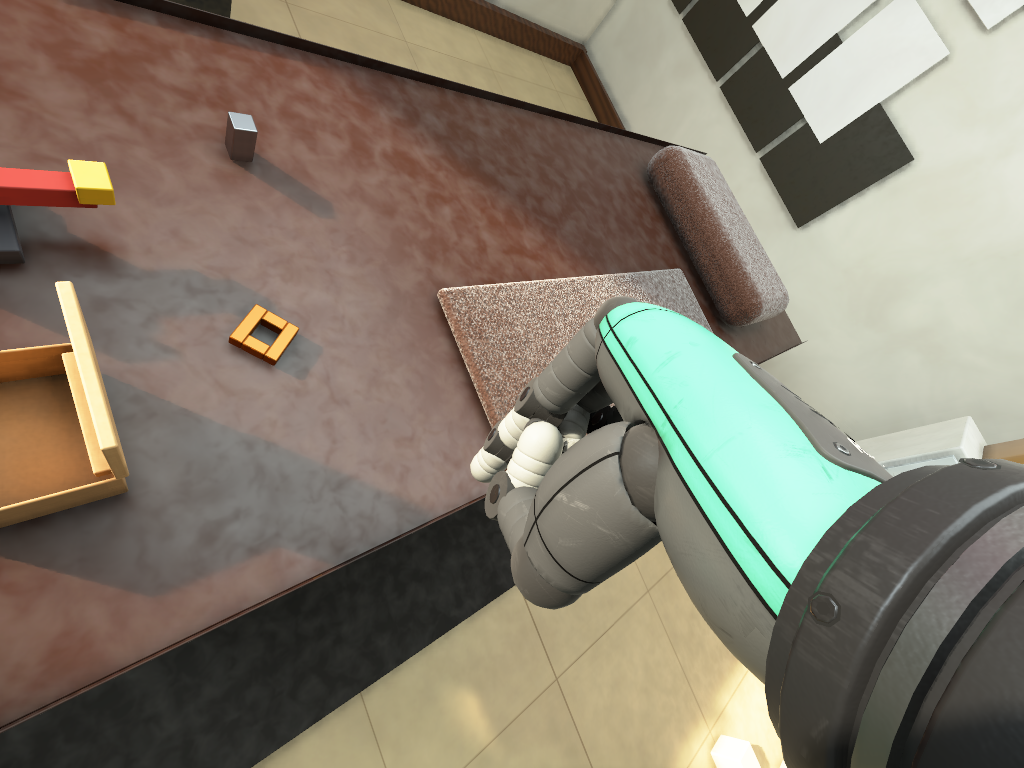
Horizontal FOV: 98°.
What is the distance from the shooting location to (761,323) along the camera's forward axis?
1.573 metres

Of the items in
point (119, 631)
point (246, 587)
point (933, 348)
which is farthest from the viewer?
point (933, 348)

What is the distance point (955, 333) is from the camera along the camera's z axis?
2.050 meters

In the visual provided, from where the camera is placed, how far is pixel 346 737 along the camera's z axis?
1.072 meters

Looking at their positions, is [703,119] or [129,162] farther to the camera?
[703,119]

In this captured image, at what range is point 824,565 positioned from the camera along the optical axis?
0.201ft

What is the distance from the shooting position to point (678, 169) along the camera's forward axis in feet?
4.461

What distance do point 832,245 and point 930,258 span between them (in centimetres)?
39.6

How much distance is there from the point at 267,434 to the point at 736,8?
313.4 cm

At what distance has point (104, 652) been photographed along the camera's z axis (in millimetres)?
411

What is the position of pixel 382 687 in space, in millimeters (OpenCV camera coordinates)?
(-334, 782, 1151)

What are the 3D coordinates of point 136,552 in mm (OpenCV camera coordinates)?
(-376, 169, 447)

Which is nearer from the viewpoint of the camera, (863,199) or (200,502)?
(200,502)

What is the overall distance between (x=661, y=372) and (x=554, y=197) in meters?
1.112

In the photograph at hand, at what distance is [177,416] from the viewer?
507mm

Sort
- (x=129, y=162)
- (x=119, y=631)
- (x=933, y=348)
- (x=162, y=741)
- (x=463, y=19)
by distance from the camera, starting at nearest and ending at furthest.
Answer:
(x=119, y=631) → (x=129, y=162) → (x=162, y=741) → (x=933, y=348) → (x=463, y=19)

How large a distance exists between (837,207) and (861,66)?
60.9cm

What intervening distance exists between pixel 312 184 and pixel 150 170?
0.682ft

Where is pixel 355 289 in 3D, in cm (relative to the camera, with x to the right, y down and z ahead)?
(-24.4, -14.7, 69.7)

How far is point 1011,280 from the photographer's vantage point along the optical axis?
1892mm

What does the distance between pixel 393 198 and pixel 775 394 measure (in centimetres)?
83.8

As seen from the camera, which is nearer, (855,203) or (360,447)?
(360,447)

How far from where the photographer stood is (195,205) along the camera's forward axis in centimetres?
60.4
